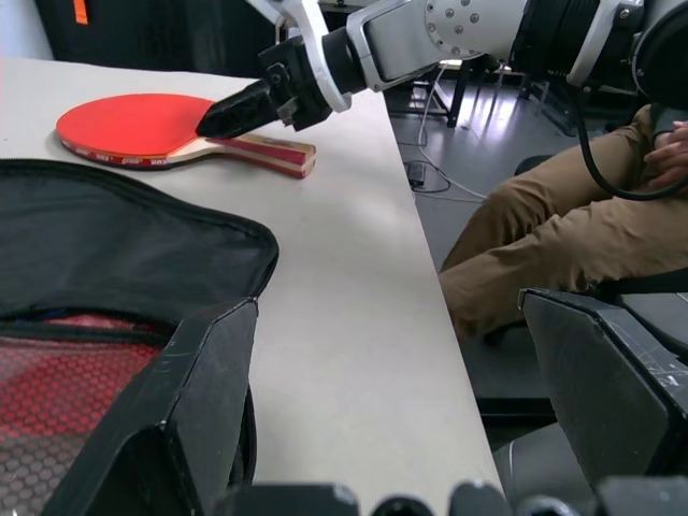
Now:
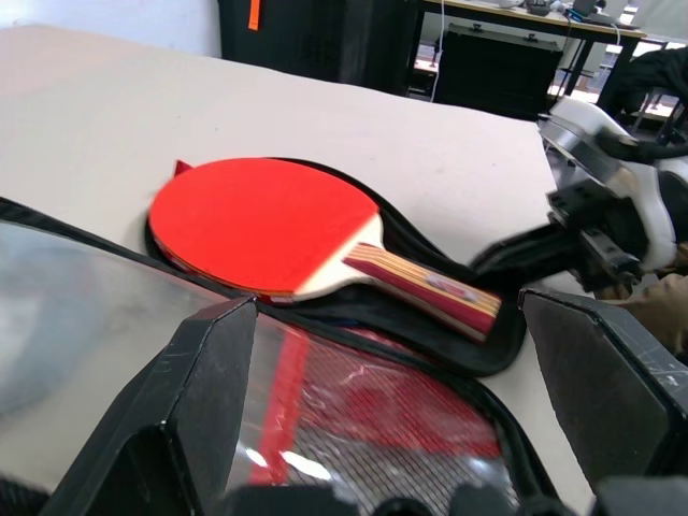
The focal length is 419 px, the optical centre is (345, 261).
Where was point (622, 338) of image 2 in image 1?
on the gripper
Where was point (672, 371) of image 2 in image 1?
on the gripper
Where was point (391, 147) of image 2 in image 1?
hidden
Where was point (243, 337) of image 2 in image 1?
on the gripper
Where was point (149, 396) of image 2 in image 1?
on the gripper
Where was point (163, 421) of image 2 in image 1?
on the gripper
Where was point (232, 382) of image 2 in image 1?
on the gripper
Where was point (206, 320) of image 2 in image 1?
on the gripper
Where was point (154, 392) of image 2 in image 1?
on the gripper
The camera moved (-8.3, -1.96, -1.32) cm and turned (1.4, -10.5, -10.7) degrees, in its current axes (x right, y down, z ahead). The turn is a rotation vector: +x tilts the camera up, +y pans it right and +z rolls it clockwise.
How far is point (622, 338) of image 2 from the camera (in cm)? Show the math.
In image 1: it moves with the camera, so can't triangulate
Depth ≈ 7.0 cm
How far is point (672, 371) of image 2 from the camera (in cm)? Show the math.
In image 1: it moves with the camera, so can't triangulate
Depth ≈ 6.3 cm
